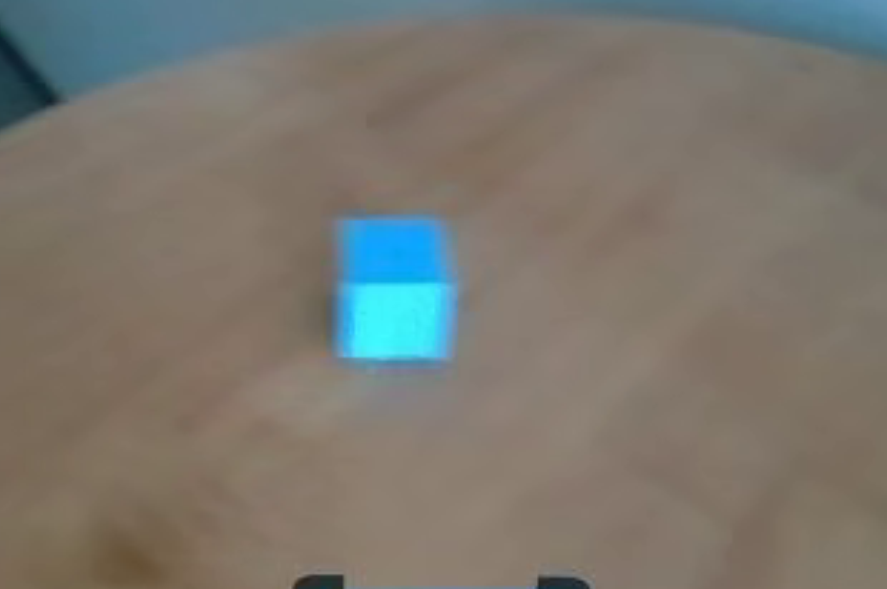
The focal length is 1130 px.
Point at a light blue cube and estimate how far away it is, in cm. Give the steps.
Position in the image: (396, 298)
Opposite edges: (394, 218), (394, 358)
Span in the image = 358 − 218 = 140 px
Physical span ≈ 4.2 cm
Distance = focal length × physical span ÷ span in the image = 1130 × 4.2 ÷ 140 = 33.9 cm
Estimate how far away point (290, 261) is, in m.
0.371
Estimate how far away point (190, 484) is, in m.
0.303
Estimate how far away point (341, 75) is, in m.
0.453
